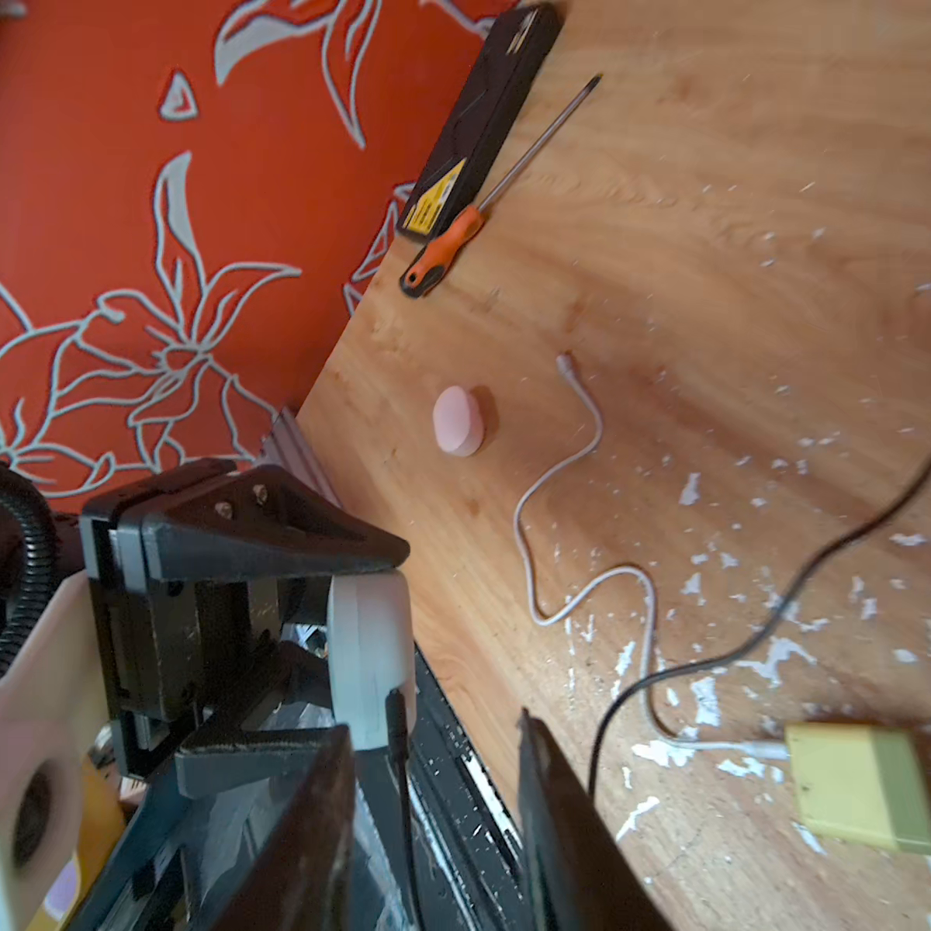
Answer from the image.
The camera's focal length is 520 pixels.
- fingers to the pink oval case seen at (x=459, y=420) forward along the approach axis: 35 cm.
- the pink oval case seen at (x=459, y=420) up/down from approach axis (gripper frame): Down: 9 cm.
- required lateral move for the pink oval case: Right.
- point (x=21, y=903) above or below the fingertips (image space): Below.
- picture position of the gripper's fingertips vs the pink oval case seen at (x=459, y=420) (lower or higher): Lower.
